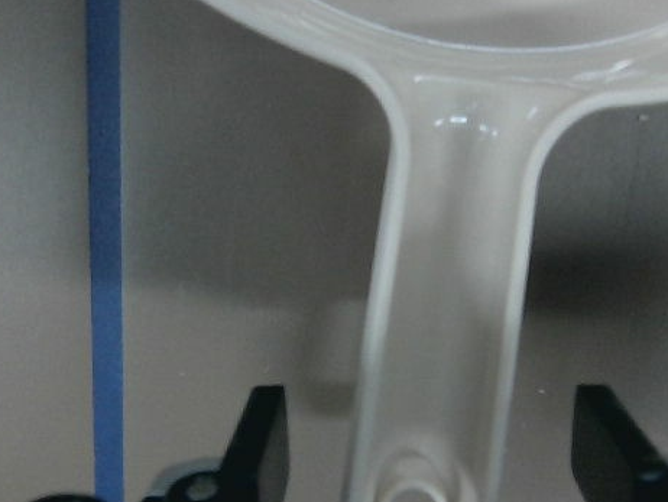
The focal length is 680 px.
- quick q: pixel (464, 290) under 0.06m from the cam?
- no
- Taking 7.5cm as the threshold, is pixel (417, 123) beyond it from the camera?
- yes
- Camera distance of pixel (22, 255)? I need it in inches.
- 9in
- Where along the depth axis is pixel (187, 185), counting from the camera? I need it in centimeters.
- 21cm
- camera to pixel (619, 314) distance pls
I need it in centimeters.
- 21cm
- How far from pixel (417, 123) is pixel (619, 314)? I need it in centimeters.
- 11cm
